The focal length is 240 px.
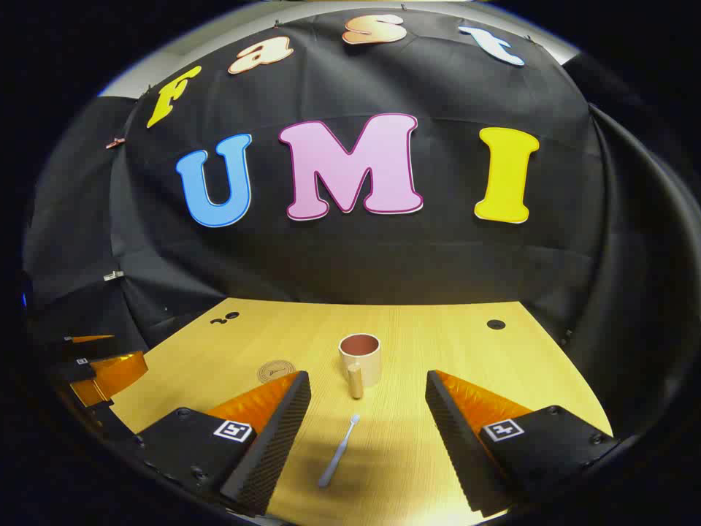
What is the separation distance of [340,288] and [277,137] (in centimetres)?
55.0

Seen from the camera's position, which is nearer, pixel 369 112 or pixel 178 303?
pixel 369 112

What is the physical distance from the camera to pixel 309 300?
2.609ft

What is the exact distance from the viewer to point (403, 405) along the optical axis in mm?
325

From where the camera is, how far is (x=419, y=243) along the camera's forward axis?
615mm

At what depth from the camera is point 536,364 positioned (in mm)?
334

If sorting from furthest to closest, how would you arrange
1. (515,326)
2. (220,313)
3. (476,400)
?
(220,313) > (515,326) > (476,400)

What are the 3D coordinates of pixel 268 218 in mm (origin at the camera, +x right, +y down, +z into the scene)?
(-240, -149, 643)

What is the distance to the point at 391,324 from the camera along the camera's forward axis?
24.00 inches

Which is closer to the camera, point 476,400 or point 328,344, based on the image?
point 476,400

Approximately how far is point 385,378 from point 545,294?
0.632m

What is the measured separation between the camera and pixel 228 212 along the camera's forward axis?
64.0 cm

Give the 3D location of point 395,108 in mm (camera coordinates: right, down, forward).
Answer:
(106, -452, 468)

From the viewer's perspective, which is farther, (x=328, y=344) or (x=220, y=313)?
(x=220, y=313)

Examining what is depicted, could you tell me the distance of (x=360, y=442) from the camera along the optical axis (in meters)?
0.255

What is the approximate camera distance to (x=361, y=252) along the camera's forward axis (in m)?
0.655

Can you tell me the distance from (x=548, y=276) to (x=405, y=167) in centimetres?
59.5

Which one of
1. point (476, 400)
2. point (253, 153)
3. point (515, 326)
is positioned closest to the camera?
point (476, 400)

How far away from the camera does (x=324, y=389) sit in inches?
15.41

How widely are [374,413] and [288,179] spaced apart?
2.093ft

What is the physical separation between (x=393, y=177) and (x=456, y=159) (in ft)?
0.584

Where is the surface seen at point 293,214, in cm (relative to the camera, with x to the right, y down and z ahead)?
(-16.0, -15.3, 62.3)

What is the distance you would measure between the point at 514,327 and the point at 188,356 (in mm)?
892
